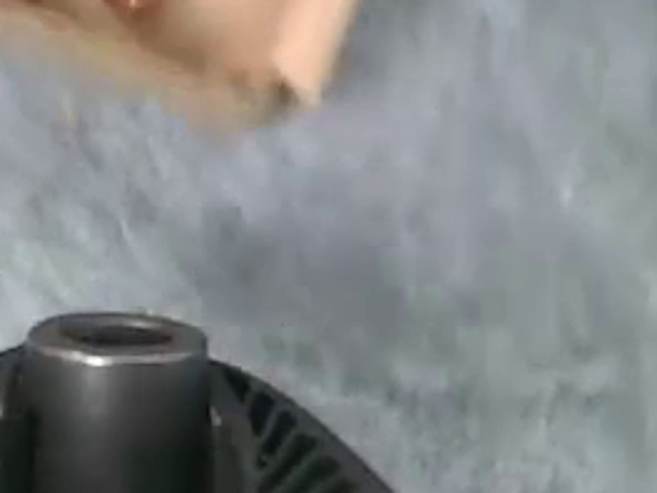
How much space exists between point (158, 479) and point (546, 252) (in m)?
0.08

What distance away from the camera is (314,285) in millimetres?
159

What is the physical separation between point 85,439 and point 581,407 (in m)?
0.08

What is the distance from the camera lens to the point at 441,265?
163mm

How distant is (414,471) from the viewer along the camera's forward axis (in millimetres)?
160

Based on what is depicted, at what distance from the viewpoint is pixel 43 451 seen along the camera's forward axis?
0.11 meters

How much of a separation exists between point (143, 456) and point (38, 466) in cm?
1.1

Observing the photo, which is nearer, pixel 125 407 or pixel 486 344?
pixel 125 407

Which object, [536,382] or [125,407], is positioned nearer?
[125,407]

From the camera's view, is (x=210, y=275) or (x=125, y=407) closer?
(x=125, y=407)

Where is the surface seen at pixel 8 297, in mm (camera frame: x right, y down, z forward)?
(-44, 7, 151)

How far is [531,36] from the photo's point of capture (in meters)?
0.17

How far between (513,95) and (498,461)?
5.2 cm

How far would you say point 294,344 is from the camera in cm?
15.8

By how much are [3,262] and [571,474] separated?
84 mm

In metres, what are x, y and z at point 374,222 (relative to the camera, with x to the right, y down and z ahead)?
(0.006, -0.003, 0.161)

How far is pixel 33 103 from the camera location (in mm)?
153

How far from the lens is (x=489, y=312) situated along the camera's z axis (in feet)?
0.54

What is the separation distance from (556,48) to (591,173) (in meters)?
0.02

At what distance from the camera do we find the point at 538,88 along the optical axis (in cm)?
16.8

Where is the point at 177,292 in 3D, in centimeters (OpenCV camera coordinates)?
(-2.1, 0.6, 15.5)
